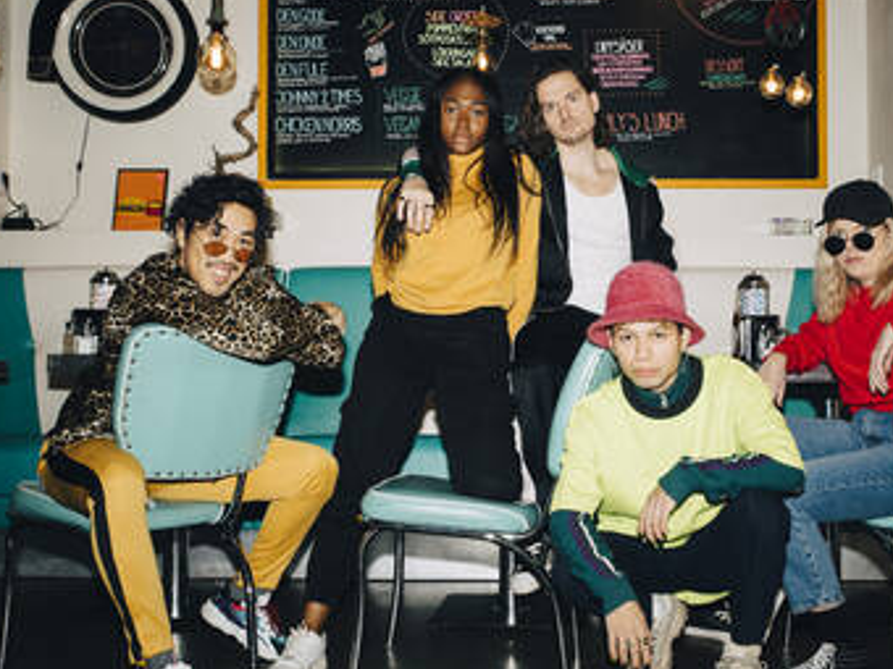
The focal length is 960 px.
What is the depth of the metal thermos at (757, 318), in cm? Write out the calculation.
Edges: (755, 270), (755, 366)
Physical size parallel to the image plane ≈ 33.7 cm
Apparent size = 366 - 270 = 96 px
Depth = focal length · physical size / apparent size = 960 · 33.7 / 96 = 337.0 cm
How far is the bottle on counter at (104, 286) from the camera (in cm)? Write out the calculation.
Edges: (110, 268), (90, 307)
Physical size parallel to the image plane ≈ 17.2 cm
Apparent size = √((110 - 90)² + (307 - 268)²) = 44 px
Depth = focal length · physical size / apparent size = 960 · 17.2 / 44 = 375.3 cm
